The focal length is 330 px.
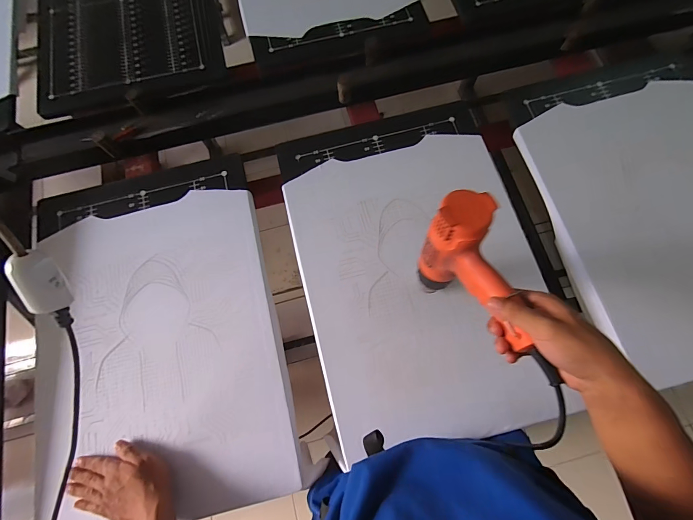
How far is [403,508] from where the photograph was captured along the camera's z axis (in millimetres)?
317

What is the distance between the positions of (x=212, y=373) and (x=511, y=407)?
0.481 m

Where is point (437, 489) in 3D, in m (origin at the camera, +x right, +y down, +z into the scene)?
(0.088, 0.223, 0.318)

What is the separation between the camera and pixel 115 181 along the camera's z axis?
781mm

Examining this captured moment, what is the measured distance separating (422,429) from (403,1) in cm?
90.0

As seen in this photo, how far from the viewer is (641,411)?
275mm

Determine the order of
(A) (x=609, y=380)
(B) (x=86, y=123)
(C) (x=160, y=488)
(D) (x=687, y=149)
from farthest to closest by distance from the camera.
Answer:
(B) (x=86, y=123) → (D) (x=687, y=149) → (C) (x=160, y=488) → (A) (x=609, y=380)

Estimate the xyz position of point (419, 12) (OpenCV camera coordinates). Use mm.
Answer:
(170, -572, 758)

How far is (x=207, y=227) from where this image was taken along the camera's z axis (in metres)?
0.617

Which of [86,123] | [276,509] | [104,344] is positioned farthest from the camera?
[276,509]

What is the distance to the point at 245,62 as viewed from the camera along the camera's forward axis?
73.9 centimetres

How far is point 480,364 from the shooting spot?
525 mm

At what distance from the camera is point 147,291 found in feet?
1.921

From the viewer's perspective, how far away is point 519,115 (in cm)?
66.9

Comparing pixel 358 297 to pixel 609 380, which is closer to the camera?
pixel 609 380

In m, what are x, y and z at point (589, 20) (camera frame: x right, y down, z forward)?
(0.542, -0.533, 0.731)

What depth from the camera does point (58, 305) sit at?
14.71 inches

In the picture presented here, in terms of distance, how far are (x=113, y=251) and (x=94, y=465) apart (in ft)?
1.140

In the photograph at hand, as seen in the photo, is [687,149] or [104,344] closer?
[104,344]

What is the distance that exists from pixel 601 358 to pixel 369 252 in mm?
369

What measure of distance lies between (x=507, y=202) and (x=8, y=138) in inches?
38.72

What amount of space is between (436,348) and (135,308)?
0.525m

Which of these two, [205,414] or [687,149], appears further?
[687,149]
